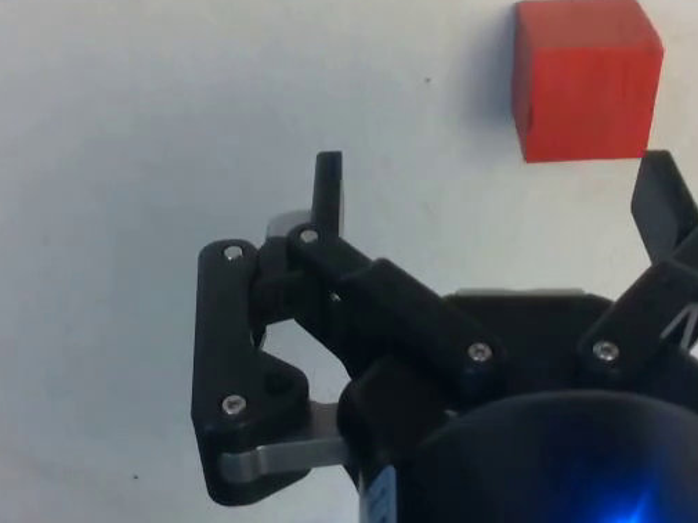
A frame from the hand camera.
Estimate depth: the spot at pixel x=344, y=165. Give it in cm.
About 40.8 centimetres.
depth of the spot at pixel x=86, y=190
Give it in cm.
I'd estimate 42.4 centimetres.
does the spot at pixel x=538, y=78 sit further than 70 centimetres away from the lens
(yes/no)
No.
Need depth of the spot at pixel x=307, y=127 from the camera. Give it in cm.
I'd estimate 39.8 centimetres.
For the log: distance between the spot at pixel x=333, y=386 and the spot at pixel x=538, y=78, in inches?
The distance is about 9.4 inches.
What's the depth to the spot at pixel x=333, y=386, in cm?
The spot at pixel x=333, y=386 sits about 49.6 centimetres away.
